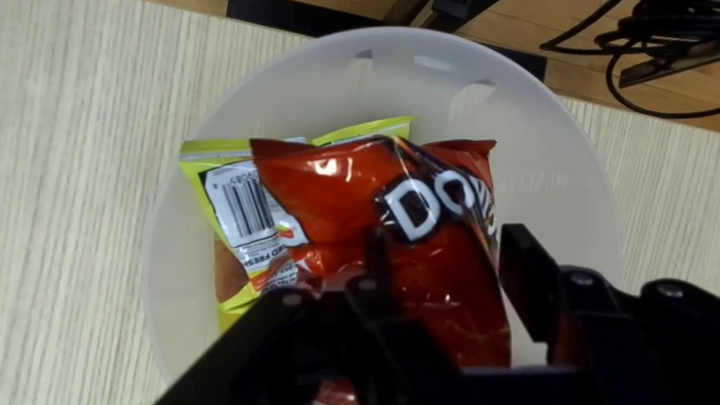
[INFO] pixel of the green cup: Can't see any green cup.
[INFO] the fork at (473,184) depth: Fork not visible.
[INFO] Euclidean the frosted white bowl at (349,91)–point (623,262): 21.6 centimetres.
